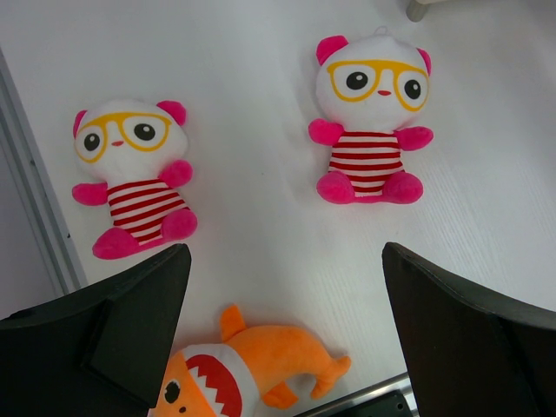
> After turning the printed photo 360 degrees, which side of the orange shark is the striped doll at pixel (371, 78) on, left or right? Format: JSON
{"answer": "right"}
> If the orange shark and the striped doll were packed into a tray keeping their left-to-right order from the photo, which end would the orange shark go in, left or right? Format: JSON
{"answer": "left"}
